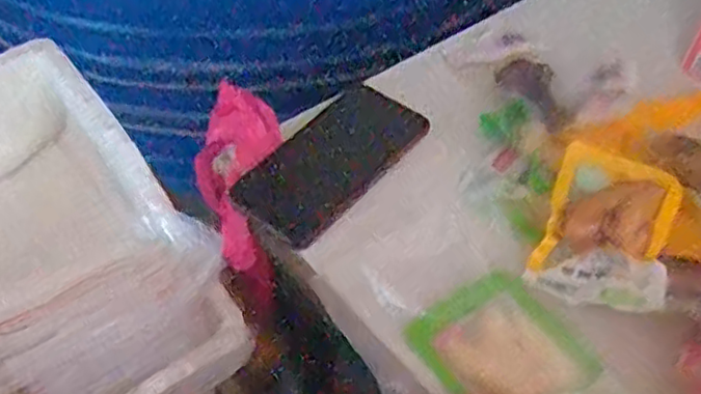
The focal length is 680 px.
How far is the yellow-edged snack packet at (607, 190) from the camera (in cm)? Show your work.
Edge pixels: (637, 160), (589, 306)
Actual size ≈ 10.2 cm
Size in pixels = sqrt((637 - 589)^2 + (306 - 160)^2) = 154 px
Depth = focal length * actual size / size in pixels = 680 * 10.2 / 154 = 45.0 cm
